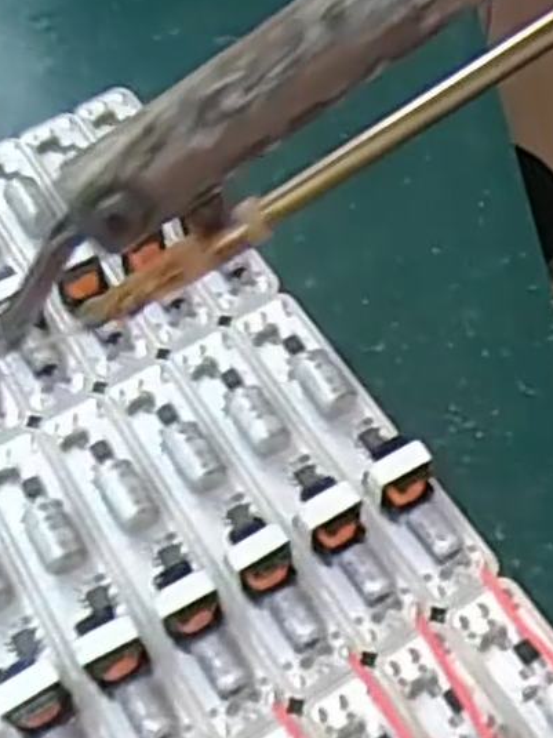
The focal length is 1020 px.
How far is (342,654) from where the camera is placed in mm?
181

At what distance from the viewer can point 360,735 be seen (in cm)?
17.3

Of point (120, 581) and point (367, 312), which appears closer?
point (120, 581)

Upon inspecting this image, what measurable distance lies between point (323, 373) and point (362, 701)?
0.06 m

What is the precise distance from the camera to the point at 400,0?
4.79 inches

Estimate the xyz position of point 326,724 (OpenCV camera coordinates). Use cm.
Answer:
(0.8, 6.0, 17.4)

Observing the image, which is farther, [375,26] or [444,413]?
[444,413]

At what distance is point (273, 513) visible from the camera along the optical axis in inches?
7.70

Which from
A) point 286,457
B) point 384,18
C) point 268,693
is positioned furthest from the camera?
point 286,457

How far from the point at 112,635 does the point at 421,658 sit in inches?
2.12

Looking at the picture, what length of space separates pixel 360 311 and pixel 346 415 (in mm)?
27

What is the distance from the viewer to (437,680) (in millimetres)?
177

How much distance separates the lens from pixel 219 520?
195mm

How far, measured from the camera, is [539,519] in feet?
0.64

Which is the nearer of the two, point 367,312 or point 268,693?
point 268,693

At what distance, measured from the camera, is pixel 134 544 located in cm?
19.3

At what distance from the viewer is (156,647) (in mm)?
181

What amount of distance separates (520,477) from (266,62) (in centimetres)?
10.7

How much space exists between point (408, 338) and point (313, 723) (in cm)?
8.2

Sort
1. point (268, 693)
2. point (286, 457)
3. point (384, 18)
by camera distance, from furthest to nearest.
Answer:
point (286, 457) > point (268, 693) > point (384, 18)

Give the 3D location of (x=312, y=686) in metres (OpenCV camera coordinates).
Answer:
(0.006, 0.055, 0.178)

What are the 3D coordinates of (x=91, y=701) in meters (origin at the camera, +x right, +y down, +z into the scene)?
(-0.032, 0.058, 0.177)

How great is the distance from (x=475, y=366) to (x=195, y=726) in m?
0.09
